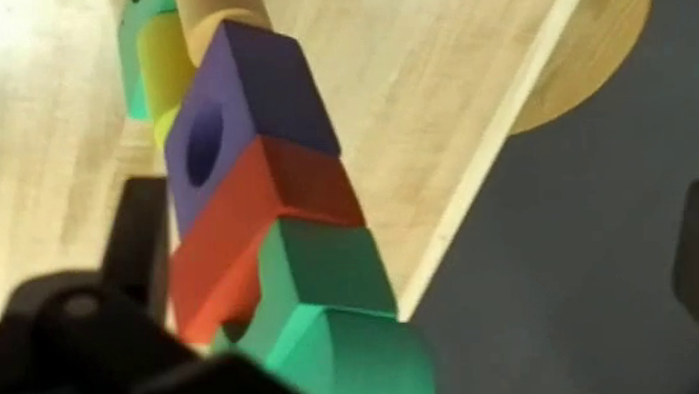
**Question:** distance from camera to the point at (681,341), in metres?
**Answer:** Approximately 3.01 meters.

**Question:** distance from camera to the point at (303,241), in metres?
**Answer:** Approximately 0.31 meters.

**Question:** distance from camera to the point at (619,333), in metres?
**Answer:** Approximately 2.89 meters.

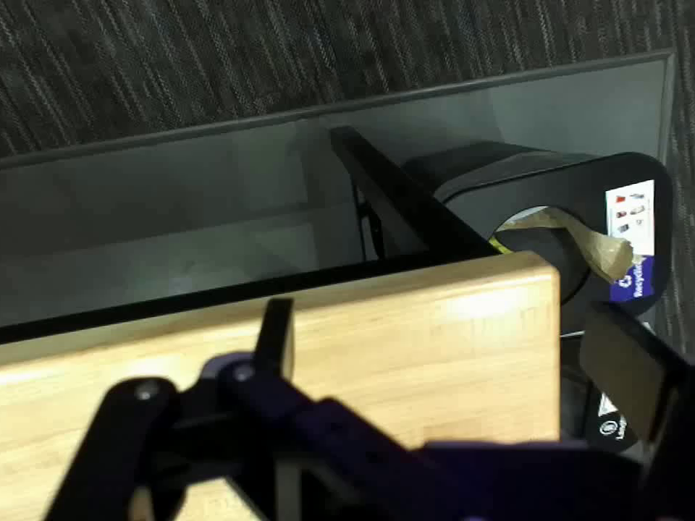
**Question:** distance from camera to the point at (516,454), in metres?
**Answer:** Approximately 0.09 meters.

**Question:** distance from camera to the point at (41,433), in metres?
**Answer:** Approximately 0.35 meters.

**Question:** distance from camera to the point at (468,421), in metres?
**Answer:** Approximately 0.39 meters.

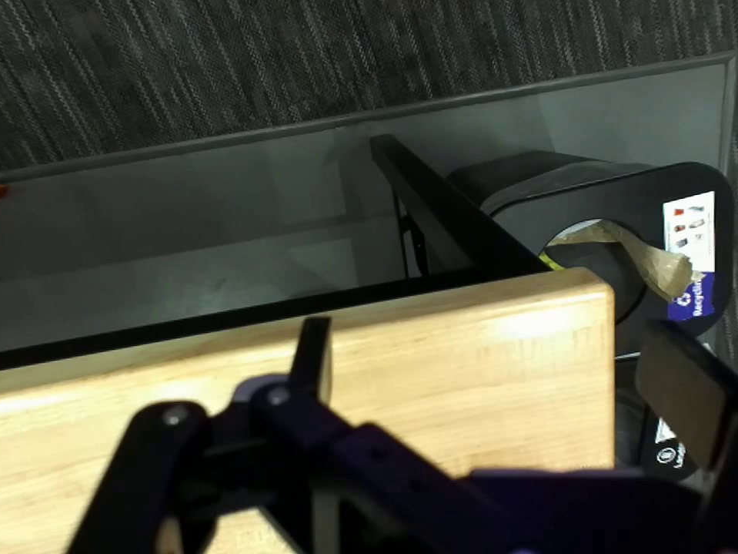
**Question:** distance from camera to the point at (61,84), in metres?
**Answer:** Approximately 1.17 meters.

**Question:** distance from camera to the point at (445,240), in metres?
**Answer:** Approximately 0.55 meters.

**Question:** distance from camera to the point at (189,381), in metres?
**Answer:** Approximately 0.35 meters.

